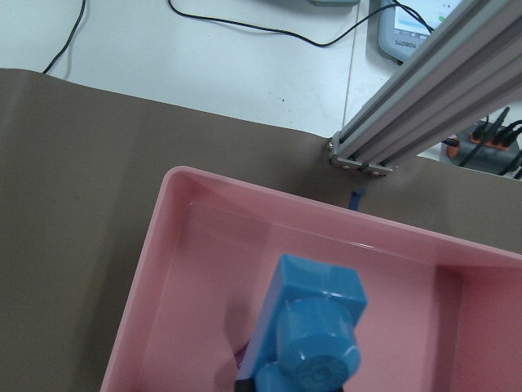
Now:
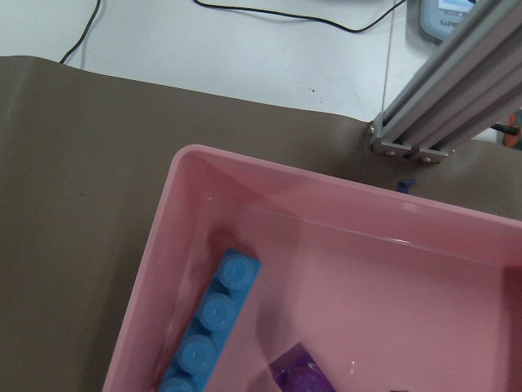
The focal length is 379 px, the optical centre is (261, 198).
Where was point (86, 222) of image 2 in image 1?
[80, 224]
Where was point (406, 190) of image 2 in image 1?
[358, 200]
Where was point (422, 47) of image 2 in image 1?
[380, 63]
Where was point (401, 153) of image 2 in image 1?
[354, 167]
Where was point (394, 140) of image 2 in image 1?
[348, 156]
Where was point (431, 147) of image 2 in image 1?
[379, 163]
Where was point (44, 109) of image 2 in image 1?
[39, 120]
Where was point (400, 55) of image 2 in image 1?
[360, 70]
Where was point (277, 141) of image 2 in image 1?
[250, 154]
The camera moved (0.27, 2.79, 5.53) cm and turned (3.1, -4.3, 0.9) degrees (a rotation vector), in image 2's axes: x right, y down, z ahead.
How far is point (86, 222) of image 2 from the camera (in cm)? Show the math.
Same point in image 1: (80, 224)
Lens distortion: small
With the camera's turn undone = (80, 224) rotated by (-3.1, 4.3, -0.9) degrees = (114, 246)
Disparity in x = 114 - 86 = 28 px
Pixels from centre = 114 - 261 = -147 px
Depth = (focal length × move right - pixels from centre × move ahead) / disparity = (379 × 0.27 - (-147) × 5.53) / 28 = (102.33 - (-812.91)) / 28 = 915.24 / 28 = 32.7 cm
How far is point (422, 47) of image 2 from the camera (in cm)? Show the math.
Same point in image 1: (380, 63)
Lens distortion: small
With the camera's turn undone = (380, 63) rotated by (-3.1, 4.3, -0.9) degrees = (408, 80)
Disparity in y = 80 - 47 = 33 px
Pixels from centre = 80 - 198 = -118 px
Depth = (focal length × move down - pixels from centre × move ahead) / disparity = (379 × 2.79 - (-118) × 5.53) / 33 = (1057.41 - (-652.54)) / 33 = 1709.95 / 33 = 51.8 cm
